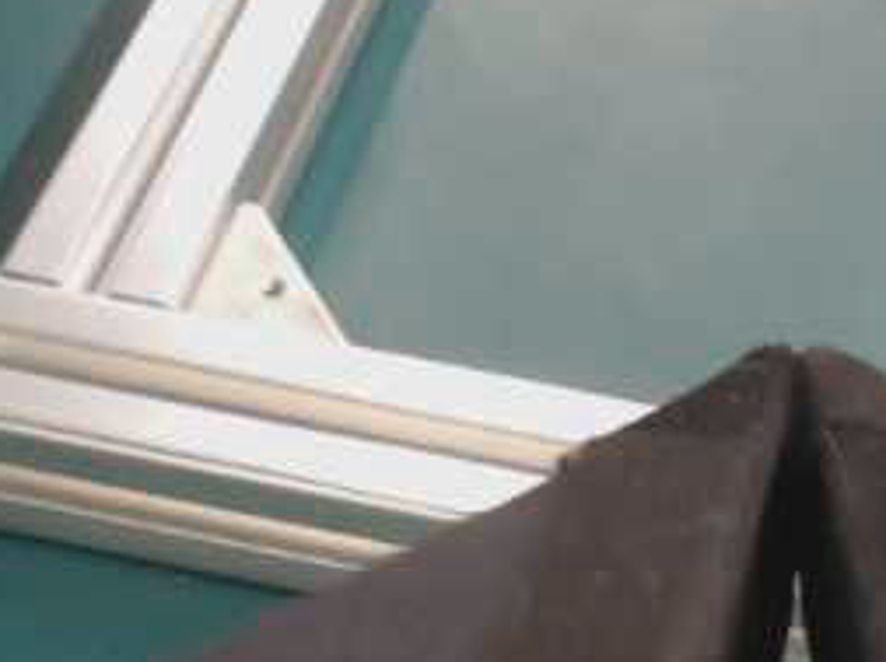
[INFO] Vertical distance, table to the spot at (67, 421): 3 cm
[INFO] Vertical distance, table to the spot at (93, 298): 3 cm
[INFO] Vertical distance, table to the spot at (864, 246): 0 cm
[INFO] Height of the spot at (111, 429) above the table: 3 cm
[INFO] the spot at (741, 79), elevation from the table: 0 cm
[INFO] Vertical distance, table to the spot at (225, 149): 3 cm
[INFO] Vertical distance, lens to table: 30 cm
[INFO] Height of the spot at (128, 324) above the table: 3 cm
